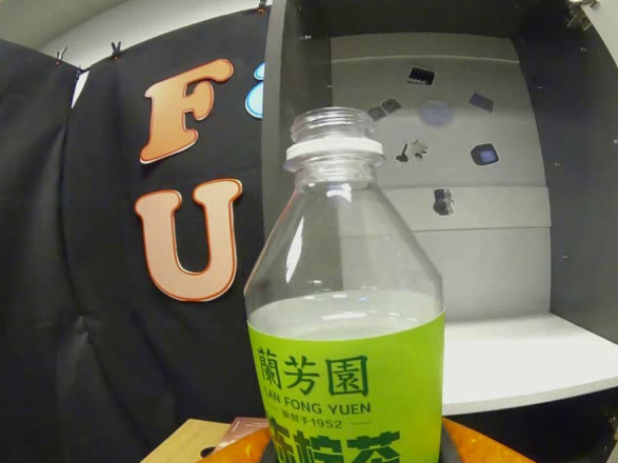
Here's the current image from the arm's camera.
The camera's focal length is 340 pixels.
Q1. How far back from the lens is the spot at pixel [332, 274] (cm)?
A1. The spot at pixel [332, 274] sits about 8.7 centimetres away.

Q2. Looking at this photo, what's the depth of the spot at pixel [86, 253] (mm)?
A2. Roughly 817 millimetres from the viewpoint.

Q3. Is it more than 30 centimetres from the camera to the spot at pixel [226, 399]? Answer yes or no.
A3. Yes.

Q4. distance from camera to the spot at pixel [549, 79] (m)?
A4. The spot at pixel [549, 79] sits about 0.397 metres away.

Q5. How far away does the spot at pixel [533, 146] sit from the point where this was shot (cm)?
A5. Roughly 48.6 centimetres from the viewpoint.

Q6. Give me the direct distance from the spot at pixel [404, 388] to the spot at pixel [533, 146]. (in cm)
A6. approx 59.6 centimetres

